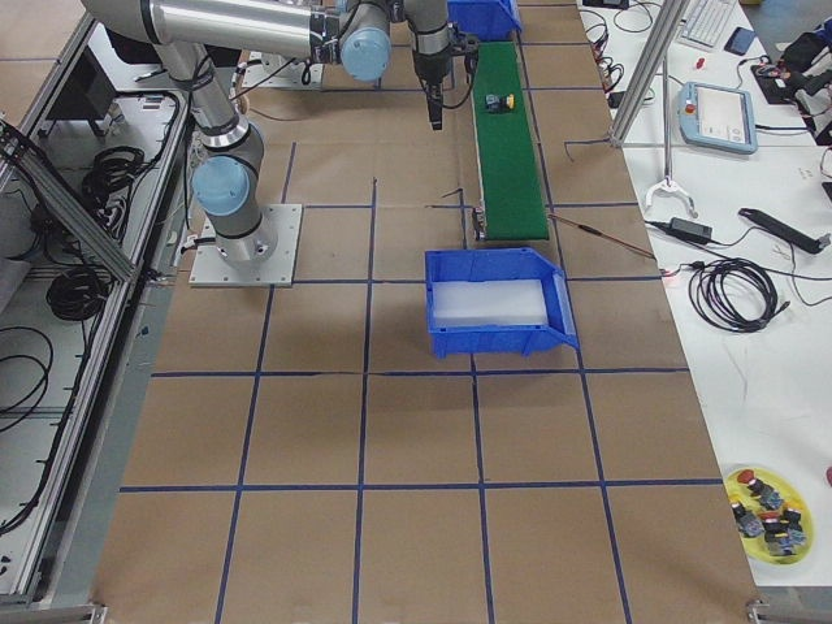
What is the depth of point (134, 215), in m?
2.14
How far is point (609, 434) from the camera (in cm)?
99.0
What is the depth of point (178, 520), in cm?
91.7
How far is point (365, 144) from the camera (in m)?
1.42
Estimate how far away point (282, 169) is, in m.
1.37
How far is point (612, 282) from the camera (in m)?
1.17
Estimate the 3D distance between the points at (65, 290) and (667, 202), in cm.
223.4
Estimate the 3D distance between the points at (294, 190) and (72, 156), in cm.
168.6
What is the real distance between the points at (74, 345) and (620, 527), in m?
1.93
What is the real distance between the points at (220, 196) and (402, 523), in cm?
76.0
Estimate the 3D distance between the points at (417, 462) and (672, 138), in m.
1.28
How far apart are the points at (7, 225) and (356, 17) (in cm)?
216.0
